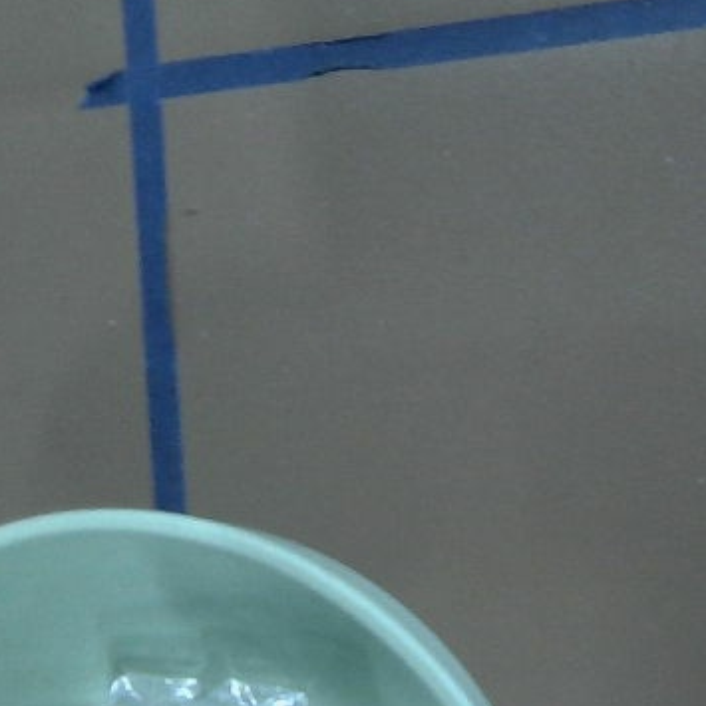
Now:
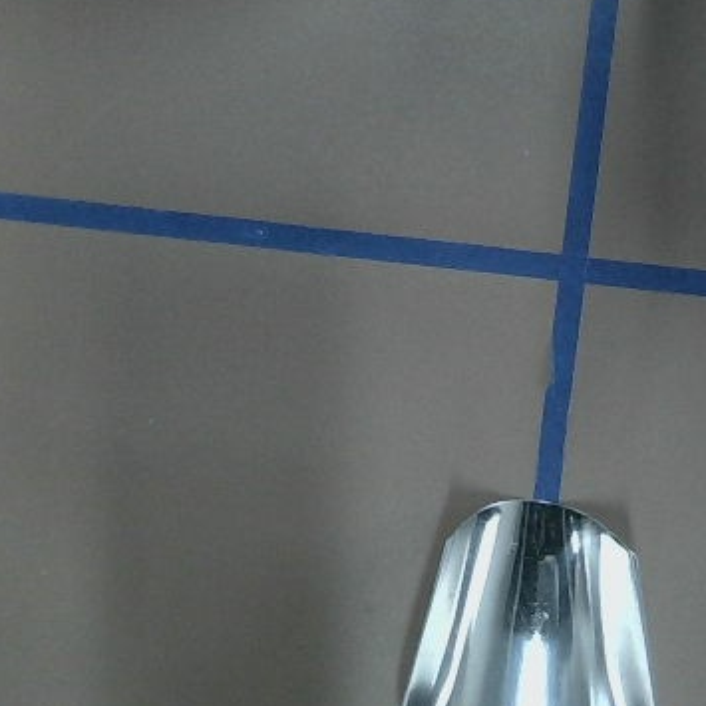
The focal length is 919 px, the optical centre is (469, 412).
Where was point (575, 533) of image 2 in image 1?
out of view
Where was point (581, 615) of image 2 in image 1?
out of view
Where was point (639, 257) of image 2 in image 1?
out of view
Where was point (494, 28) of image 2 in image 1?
out of view
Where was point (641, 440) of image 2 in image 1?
out of view
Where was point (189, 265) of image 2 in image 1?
out of view
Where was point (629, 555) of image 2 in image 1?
out of view
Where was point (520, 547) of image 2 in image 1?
out of view
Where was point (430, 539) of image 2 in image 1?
out of view
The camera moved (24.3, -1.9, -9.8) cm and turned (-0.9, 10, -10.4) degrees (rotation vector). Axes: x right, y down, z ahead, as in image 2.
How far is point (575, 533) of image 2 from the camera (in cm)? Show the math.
In image 1: out of view, so can't triangulate
Estimated depth ≈ 34.3 cm
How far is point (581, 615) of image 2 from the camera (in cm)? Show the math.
In image 1: out of view, so can't triangulate
Estimated depth ≈ 33.8 cm
